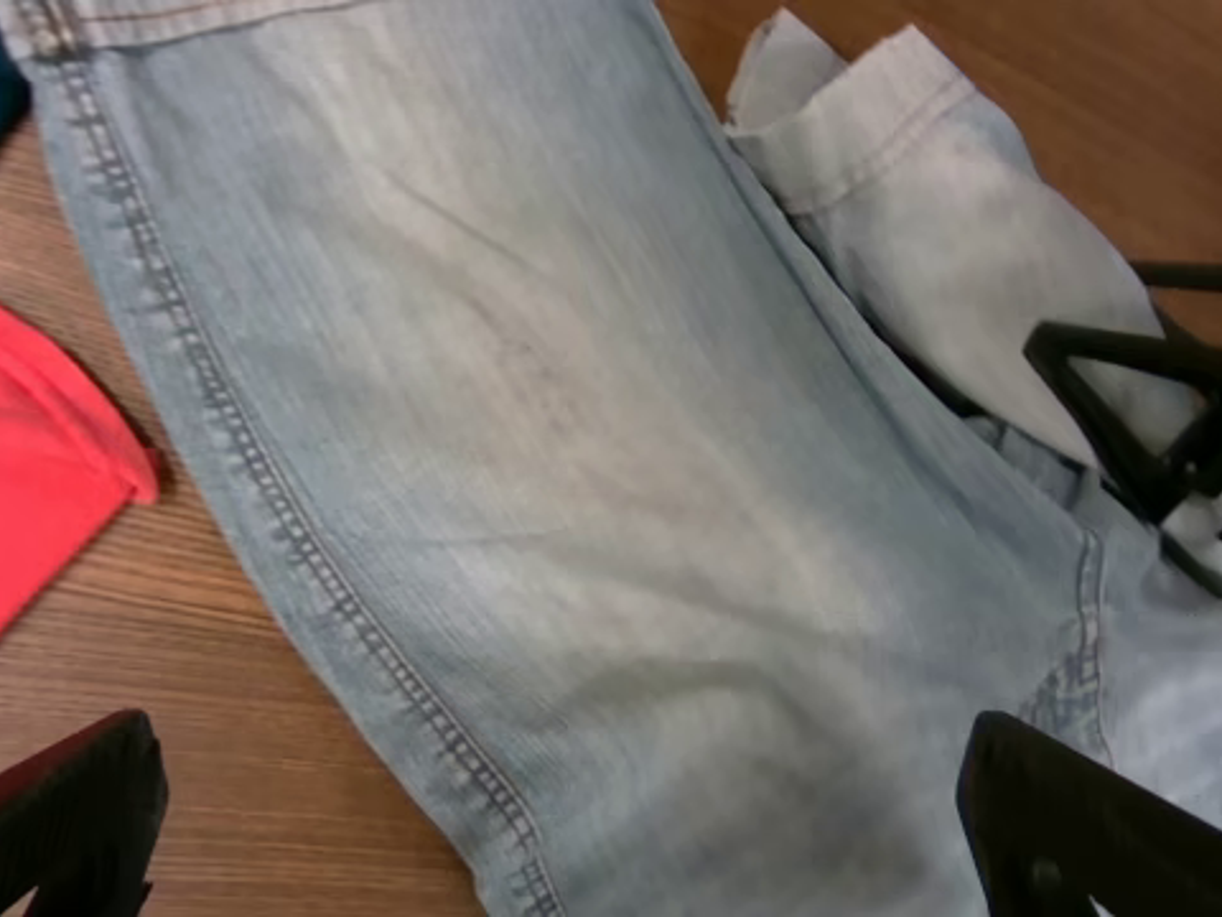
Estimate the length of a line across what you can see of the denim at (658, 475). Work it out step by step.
Real span ~ 22.4 cm
Edges: (389, 762), (838, 286)
Apparent span = sqrt((838 - 389)**2 + (762 - 286)**2) = 654 px
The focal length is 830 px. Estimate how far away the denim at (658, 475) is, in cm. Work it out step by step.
Distance from the camera = focal length * real span / apparent span = 830 * 22.4 / 654 = 28.4 cm
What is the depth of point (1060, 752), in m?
0.080
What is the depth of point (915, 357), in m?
0.313
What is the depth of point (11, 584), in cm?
21.6
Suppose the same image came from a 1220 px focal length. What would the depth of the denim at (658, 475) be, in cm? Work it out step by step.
Distance from the camera = focal length * real span / apparent span = 1220 * 22.4 / 654 = 41.8 cm
